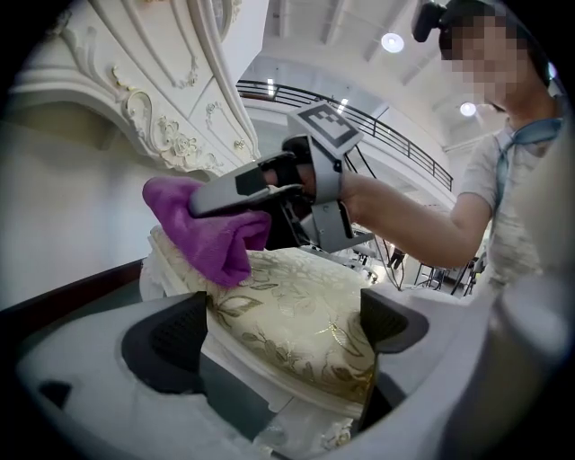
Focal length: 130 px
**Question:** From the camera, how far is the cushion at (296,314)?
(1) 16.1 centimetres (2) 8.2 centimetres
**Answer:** 2

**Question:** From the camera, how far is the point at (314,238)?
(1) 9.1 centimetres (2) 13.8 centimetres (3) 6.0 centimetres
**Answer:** 2

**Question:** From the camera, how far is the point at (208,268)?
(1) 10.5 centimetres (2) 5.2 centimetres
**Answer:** 1

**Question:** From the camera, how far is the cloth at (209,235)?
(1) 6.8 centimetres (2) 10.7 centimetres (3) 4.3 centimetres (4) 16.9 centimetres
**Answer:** 2

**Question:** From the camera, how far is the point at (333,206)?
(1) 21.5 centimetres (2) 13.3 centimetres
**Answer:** 2

